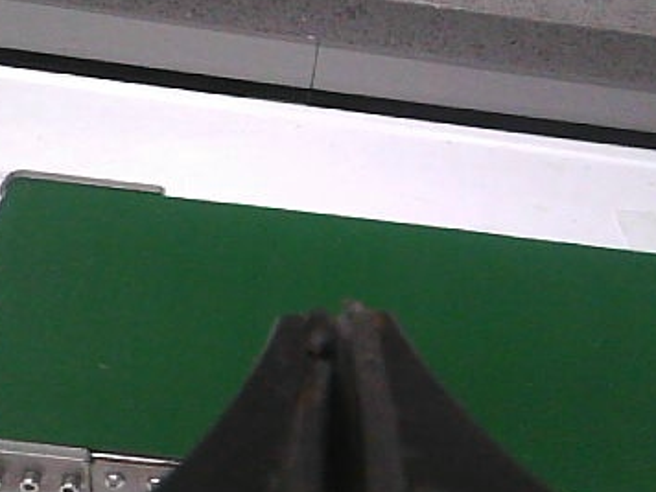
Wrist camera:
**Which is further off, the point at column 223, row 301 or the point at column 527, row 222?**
the point at column 527, row 222

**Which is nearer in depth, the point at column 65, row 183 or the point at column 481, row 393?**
the point at column 481, row 393

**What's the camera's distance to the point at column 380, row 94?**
647 mm

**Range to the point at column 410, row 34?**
606 mm

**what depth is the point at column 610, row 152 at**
658 mm

